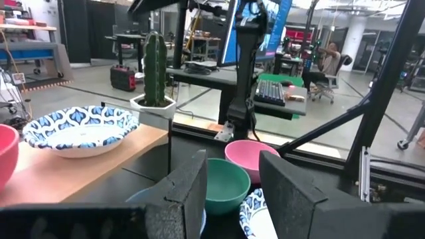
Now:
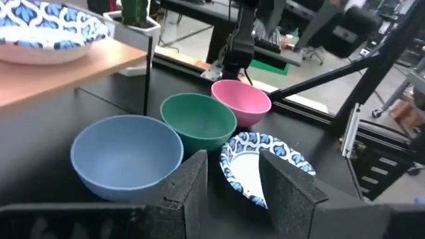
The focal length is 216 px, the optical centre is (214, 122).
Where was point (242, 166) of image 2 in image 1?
[260, 222]
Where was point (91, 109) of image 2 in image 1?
[123, 183]
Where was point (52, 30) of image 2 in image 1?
[96, 125]
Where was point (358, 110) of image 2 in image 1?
[366, 153]
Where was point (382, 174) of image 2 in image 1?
hidden
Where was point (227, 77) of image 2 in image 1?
[238, 137]
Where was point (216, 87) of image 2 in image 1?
[228, 150]
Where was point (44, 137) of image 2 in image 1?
hidden
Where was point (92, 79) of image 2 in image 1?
[128, 162]
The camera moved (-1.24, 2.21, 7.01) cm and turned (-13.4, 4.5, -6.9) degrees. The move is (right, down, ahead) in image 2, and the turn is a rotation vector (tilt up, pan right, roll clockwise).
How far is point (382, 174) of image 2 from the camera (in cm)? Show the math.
Same point in image 1: hidden, so can't triangulate
Depth ≈ 67.7 cm
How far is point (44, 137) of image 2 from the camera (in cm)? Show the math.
Same point in image 1: hidden, so can't triangulate
Depth ≈ 37.1 cm
